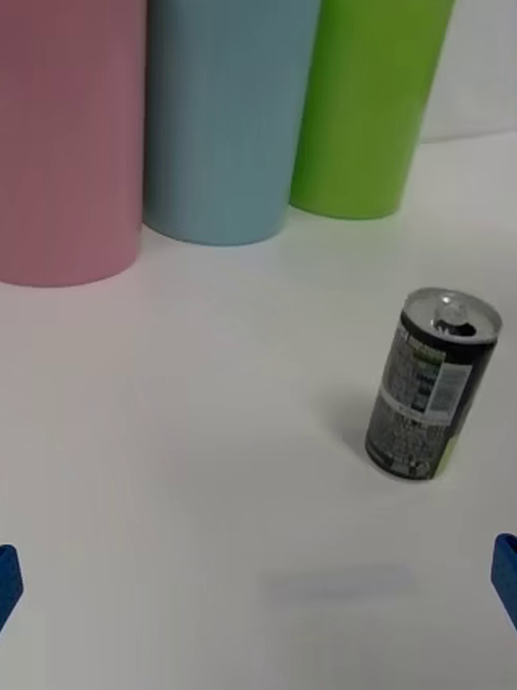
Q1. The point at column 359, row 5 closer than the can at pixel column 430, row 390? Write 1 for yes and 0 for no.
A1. 0

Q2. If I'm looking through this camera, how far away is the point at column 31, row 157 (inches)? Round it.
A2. about 18 in

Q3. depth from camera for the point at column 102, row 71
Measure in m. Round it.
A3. about 0.45 m

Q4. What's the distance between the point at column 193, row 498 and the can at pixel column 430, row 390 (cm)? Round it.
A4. about 14 cm

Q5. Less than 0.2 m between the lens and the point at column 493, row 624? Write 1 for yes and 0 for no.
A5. 0

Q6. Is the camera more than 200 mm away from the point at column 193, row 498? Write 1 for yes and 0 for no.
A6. 1

